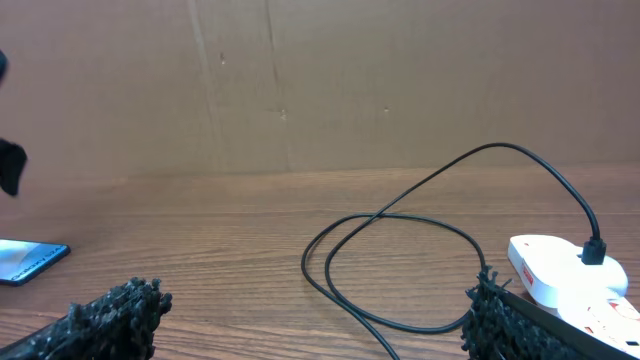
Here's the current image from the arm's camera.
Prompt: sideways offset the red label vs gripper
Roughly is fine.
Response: Right by 0.19 meters

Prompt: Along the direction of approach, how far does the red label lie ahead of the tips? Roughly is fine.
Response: 0.17 meters

